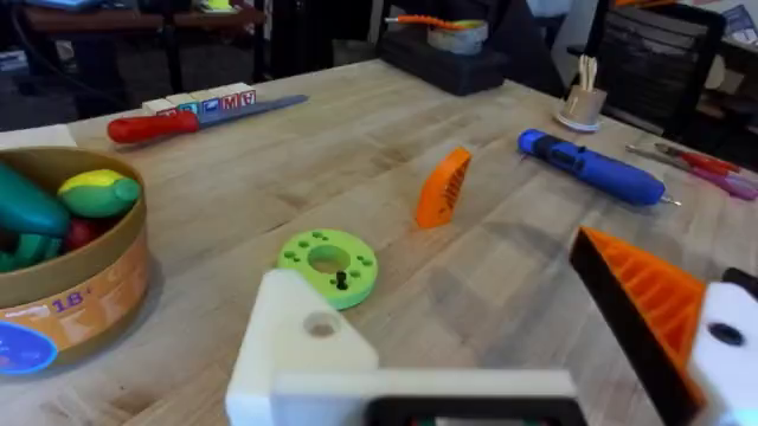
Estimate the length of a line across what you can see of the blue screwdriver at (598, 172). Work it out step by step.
Real size ≈ 4.1 cm
Opposite edges: (593, 185), (606, 157)
Apparent size = √((606 - 593)² + (185 - 157)²) = 31 px
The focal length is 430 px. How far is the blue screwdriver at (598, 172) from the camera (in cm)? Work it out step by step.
Distance from the camera = focal length × real size / apparent size = 430 × 4.1 / 31 = 56.9 cm
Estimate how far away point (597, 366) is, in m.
0.36
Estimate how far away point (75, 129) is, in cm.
52.3
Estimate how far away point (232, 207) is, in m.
0.45
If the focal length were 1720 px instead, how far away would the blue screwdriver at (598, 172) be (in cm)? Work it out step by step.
Distance from the camera = focal length × real size / apparent size = 1720 × 4.1 / 31 = 227.5 cm
